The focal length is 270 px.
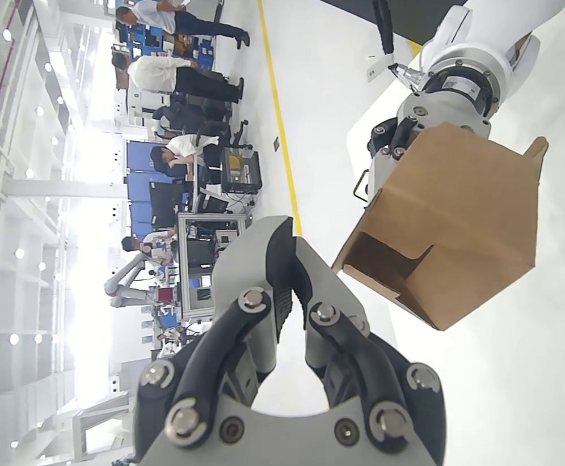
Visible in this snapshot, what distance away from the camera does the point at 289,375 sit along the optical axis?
102.32 inches

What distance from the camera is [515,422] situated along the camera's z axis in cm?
38.4

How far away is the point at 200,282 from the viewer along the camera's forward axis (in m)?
3.637

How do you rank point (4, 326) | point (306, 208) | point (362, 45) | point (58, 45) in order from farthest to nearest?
point (58, 45) > point (4, 326) > point (306, 208) > point (362, 45)

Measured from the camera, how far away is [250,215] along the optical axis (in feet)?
11.553

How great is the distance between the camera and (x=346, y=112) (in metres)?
1.769

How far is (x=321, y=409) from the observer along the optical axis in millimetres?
2094

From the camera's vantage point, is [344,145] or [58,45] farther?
[58,45]

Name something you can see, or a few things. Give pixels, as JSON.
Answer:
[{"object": "brown carton", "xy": [446, 221]}]

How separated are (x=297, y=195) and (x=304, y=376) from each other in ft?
5.205

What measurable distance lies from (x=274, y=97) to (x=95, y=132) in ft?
19.391

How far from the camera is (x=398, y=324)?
23.71 inches

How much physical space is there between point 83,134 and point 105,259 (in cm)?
306.3

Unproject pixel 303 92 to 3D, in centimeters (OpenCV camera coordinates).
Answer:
(17.2, -117.7, 227.2)

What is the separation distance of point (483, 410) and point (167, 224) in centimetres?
357.8

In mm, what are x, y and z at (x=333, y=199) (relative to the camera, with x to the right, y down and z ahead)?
(362, -237, 1914)

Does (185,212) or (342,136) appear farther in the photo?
(185,212)

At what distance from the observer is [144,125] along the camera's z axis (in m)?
4.189
